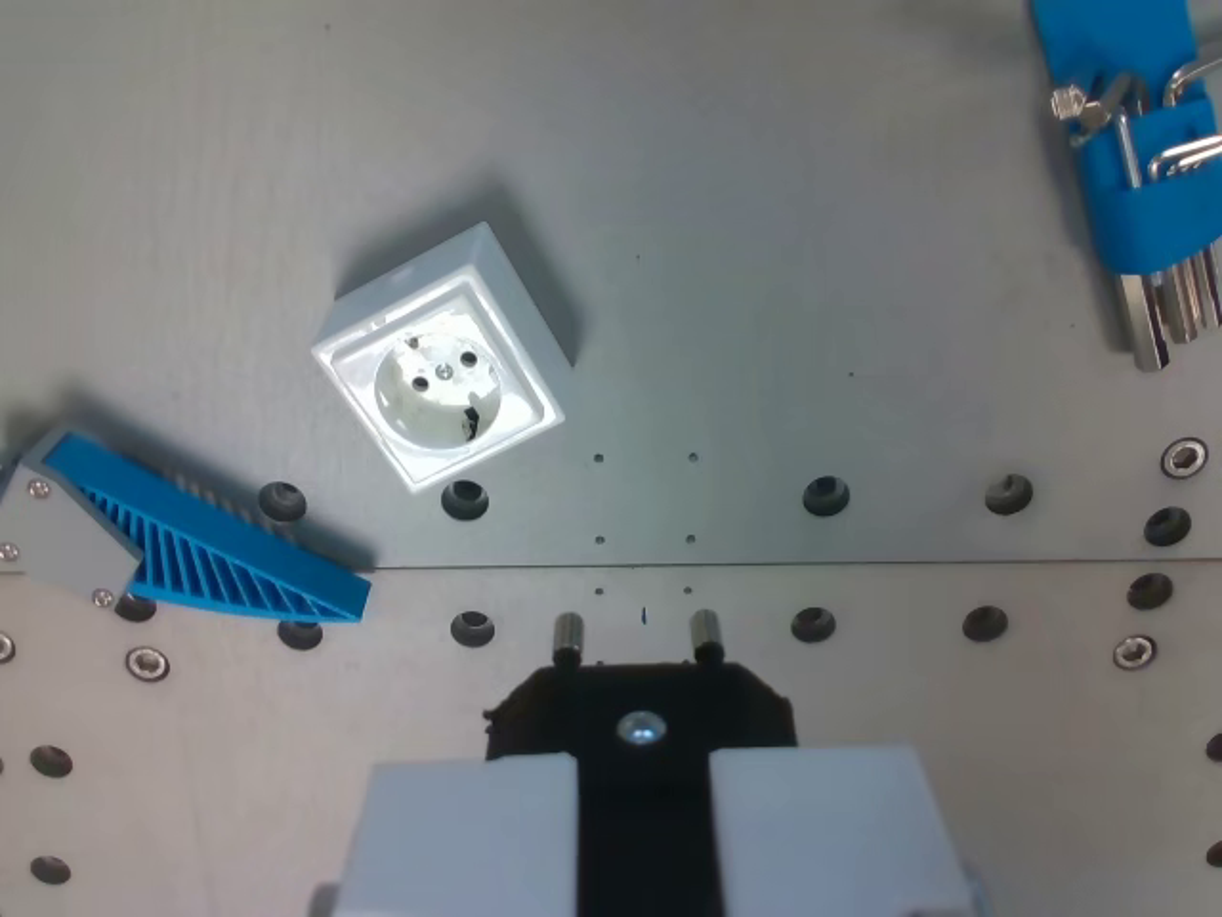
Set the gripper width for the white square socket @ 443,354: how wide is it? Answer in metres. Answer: 0.071 metres.
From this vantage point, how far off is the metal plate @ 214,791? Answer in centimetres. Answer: 52.2 centimetres.
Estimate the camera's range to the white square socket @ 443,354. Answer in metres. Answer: 0.385 metres.
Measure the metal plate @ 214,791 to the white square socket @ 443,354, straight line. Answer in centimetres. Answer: 25.6 centimetres.
